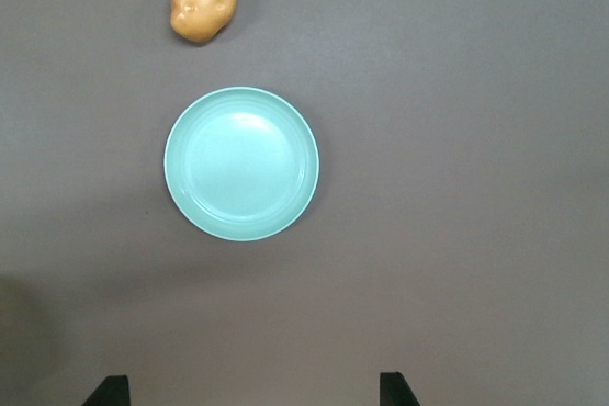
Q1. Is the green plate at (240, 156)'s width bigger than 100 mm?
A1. Yes.

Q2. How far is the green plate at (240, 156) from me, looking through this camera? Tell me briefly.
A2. Close to 556 mm.

